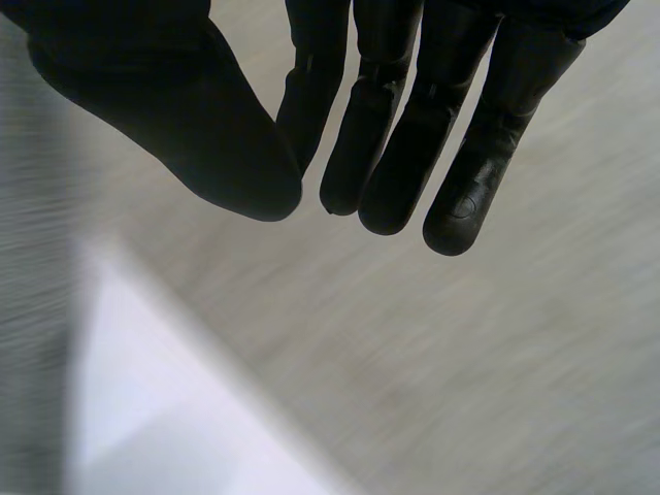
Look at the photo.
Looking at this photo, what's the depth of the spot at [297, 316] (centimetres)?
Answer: 64.3 cm
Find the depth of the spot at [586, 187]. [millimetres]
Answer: 559 mm
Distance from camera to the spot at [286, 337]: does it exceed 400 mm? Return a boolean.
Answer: True
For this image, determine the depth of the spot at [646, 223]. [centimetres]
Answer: 54.6 cm
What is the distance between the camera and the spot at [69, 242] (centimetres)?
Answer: 60.3 cm
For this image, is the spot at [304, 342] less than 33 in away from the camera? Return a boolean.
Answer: True
